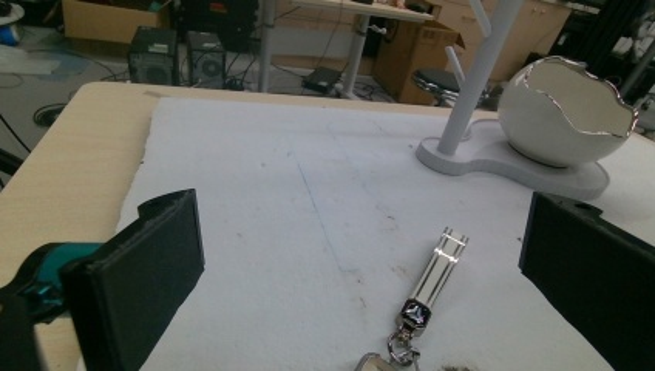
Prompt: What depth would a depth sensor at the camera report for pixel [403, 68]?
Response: 2323 mm.

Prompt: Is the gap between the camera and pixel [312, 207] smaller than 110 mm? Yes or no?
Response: No.

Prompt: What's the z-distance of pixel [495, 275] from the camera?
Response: 245 mm.

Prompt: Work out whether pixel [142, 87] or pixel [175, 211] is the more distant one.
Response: Pixel [142, 87].

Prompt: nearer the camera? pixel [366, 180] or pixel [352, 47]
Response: Pixel [366, 180].

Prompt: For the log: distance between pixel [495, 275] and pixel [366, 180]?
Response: 133 mm.

